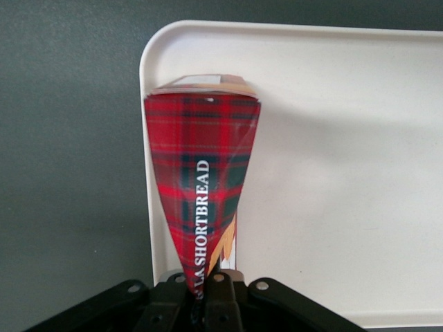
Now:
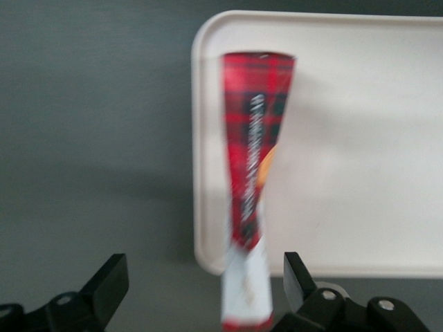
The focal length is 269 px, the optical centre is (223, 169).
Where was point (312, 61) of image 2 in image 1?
[287, 82]
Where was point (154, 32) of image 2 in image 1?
[88, 48]
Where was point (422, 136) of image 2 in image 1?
[418, 167]
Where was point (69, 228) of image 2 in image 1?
out of view
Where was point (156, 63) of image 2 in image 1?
[93, 87]
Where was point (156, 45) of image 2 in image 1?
[92, 65]
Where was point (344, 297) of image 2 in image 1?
on the gripper
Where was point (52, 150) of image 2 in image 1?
out of view
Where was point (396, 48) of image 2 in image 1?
[386, 66]
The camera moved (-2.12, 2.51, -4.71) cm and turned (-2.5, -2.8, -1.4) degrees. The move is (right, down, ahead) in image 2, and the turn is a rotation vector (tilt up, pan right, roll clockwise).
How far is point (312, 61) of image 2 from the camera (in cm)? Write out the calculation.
In image 1: (287, 82)
Lens distortion: small
Corrected for the turn = (287, 82) rotated by (2.5, 2.8, 1.4) degrees = (304, 69)
Parallax in x = 304 - 312 = -8 px, too small to triangulate
Depth ≈ 23.5 cm
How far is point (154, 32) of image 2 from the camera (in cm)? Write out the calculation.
In image 1: (88, 48)
Lens distortion: small
Corrected for the turn = (88, 48) rotated by (2.5, 2.8, 1.4) degrees = (105, 33)
Parallax in x = 105 - 154 = -49 px
Pixels from centre = 105 - 223 = -118 px
Depth = (focal length × move right - pixels from centre × move ahead) / parallax = (269 × (-2.12) - (-118) × (-4.71)) / (-49) = (-570.28 - 555.78) / (-49) = -1126.06 / (-49) = 23.0 cm
